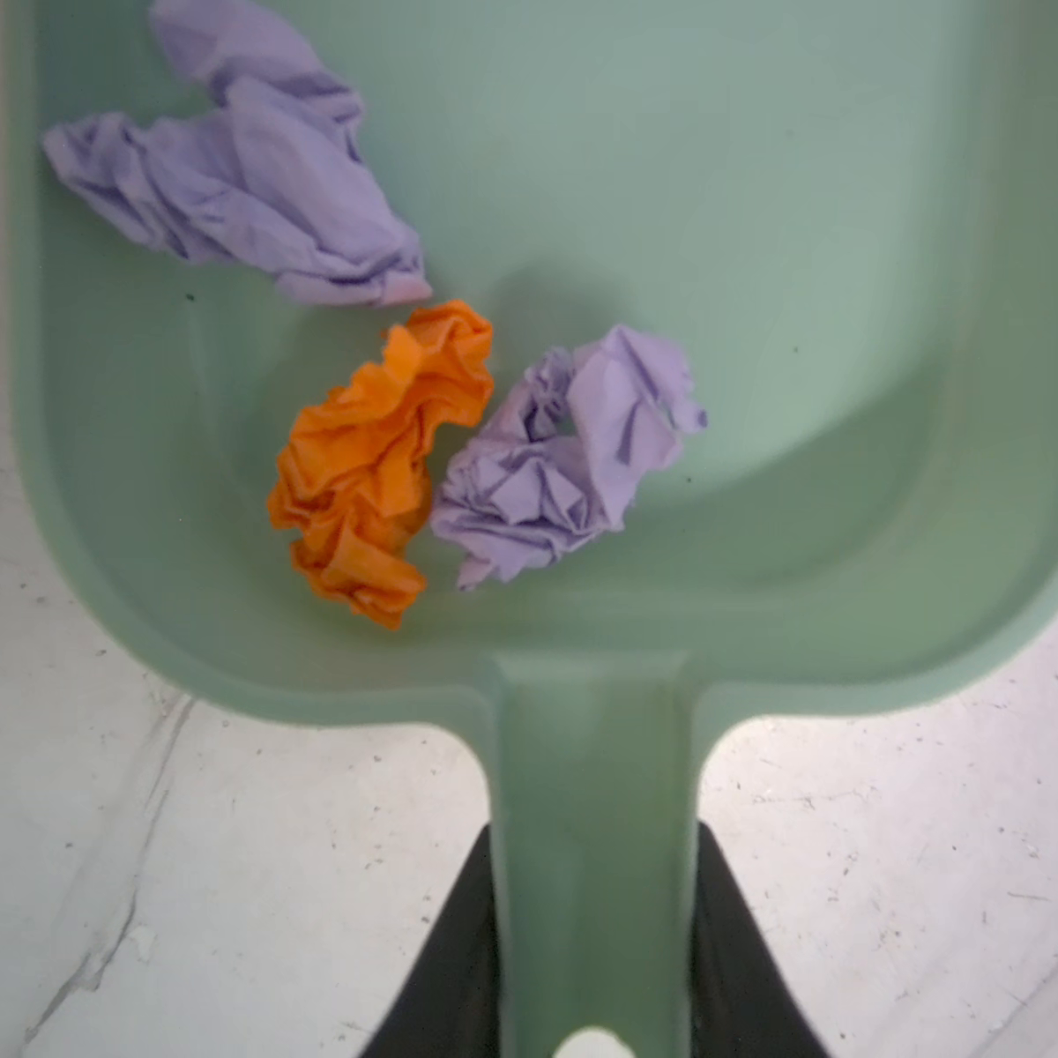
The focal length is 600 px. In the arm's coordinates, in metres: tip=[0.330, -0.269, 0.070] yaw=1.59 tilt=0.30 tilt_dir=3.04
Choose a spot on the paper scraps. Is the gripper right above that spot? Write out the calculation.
Paper scraps: at (372, 468)
Going straight down, the gripper lands at: (594, 866)
Error right in the picture ~ -0.031 m
Error up in the picture ~ 0.059 m
Picture right, in the arm's axes = (cos(yaw), sin(yaw)) = (cos(1.59), sin(1.59)) = (-0.019, 1.000)
Picture up, in the arm's axes = (-sin(yaw), cos(yaw)) = (-1.000, -0.019)
Move = error right * picture right + error up * picture up = -0.031 * (-0.019, 1.000) + 0.059 * (-1.000, -0.019) = (-0.058, -0.032) m
Goal = tip + move = (0.330, -0.269) + (-0.058, -0.032) = (0.272, -0.301) m
Distance to move = sqrt((-0.058)**2 + (-0.032)**2) = 0.066 m
Lined up (within 0.02 m)? 0.066 >= 0.02, so no
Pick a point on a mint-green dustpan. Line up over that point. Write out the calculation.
Mint-green dustpan: at (822, 274)
Going straight down, the gripper lands at: (594, 866)
Error right in the picture ~ 0.039 m
Error up in the picture ~ 0.086 m
Picture right, in the arm's axes = (cos(yaw), sin(yaw)) = (cos(1.59), sin(1.59)) = (-0.019, 1.000)
Picture up, in the arm's axes = (-sin(yaw), cos(yaw)) = (-1.000, -0.019)
Move = error right * picture right + error up * picture up = 0.039 * (-0.019, 1.000) + 0.086 * (-1.000, -0.019) = (-0.087, 0.037) m
Goal = tip + move = (0.330, -0.269) + (-0.087, 0.037) = (0.243, -0.232) m
Distance to move = sqrt((-0.087)**2 + 0.037**2) = 0.095 m
Lined up before moving (within 0.02 m)? 0.095 >= 0.02, so no
